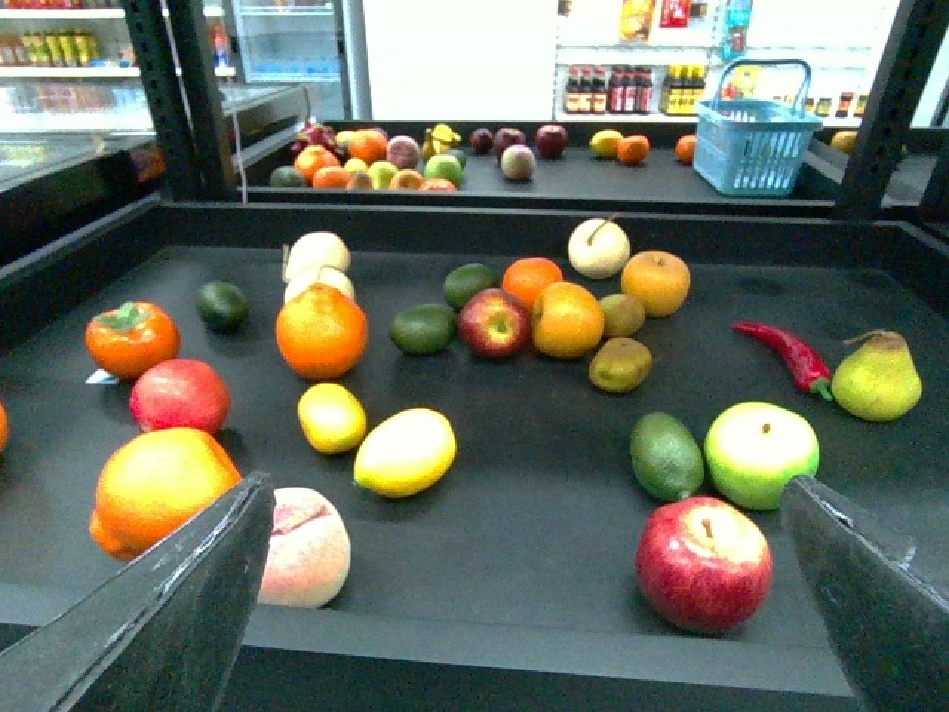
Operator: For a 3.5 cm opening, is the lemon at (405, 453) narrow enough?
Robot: nope
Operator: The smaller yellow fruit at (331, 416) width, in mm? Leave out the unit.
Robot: 59
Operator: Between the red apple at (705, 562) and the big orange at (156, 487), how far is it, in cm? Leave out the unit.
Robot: 35.8
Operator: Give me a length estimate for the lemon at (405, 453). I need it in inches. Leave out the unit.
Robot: 3.7
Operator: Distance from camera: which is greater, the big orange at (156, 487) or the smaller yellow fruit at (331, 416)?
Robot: smaller yellow fruit
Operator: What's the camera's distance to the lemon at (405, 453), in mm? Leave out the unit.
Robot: 487
